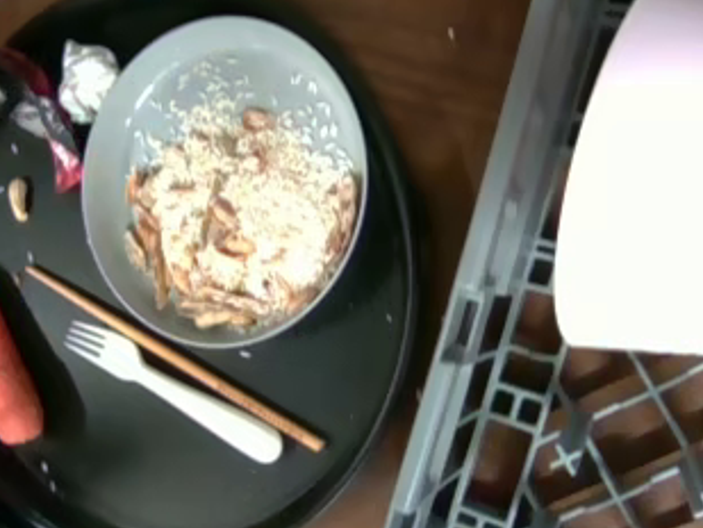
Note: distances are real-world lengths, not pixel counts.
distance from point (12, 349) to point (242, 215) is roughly 20.0 cm
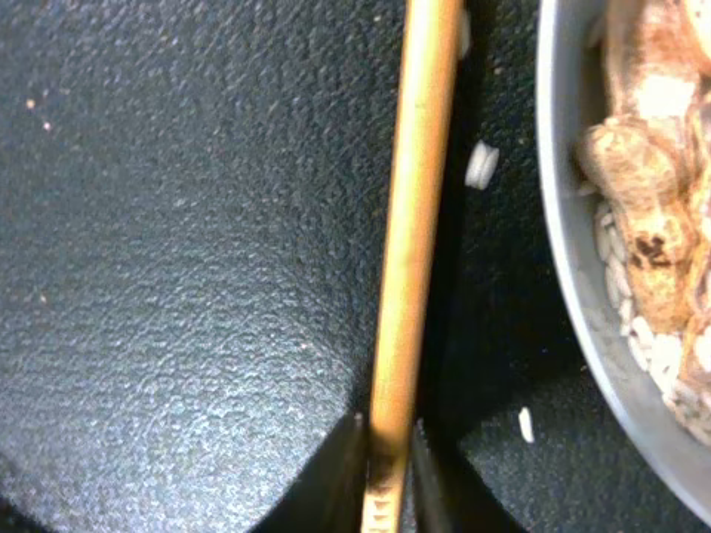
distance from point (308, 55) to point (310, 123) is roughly 1.1 cm
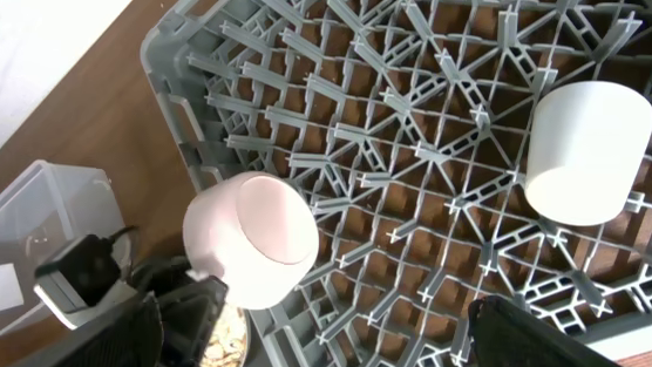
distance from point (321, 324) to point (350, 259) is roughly 8.7 cm
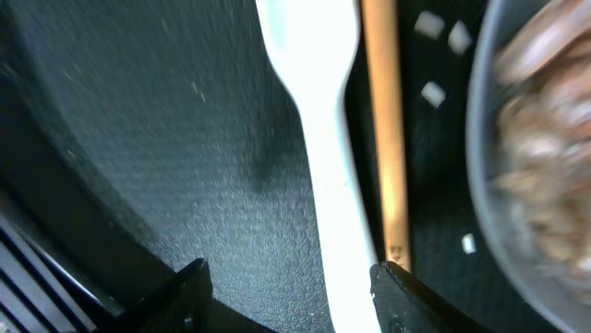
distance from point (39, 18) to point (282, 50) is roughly 8.5 cm
